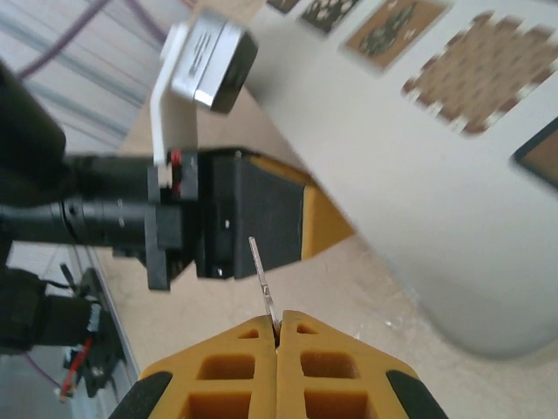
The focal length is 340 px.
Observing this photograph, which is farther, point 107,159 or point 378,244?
point 107,159

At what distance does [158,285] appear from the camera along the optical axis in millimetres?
155

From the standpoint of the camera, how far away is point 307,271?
259mm

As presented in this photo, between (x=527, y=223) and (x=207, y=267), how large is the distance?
0.14 metres

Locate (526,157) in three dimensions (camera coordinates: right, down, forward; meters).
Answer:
(0.070, -0.014, 0.096)

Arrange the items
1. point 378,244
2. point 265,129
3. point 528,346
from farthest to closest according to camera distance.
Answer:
point 265,129 → point 378,244 → point 528,346

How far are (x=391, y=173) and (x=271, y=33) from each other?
0.15 metres

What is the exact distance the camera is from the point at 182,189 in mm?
156

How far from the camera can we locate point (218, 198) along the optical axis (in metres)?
0.17

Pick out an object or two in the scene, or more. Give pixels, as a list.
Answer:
- thin silver key (261, 278)

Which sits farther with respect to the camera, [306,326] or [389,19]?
[389,19]

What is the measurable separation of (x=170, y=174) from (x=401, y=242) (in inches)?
4.00

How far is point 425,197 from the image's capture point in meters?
0.11

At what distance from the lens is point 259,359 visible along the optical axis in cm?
6.9

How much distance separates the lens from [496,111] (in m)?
0.11

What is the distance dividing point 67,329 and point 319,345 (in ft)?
1.50

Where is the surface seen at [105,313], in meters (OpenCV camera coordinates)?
(-0.225, 0.140, 0.448)

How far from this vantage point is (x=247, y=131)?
0.38 meters
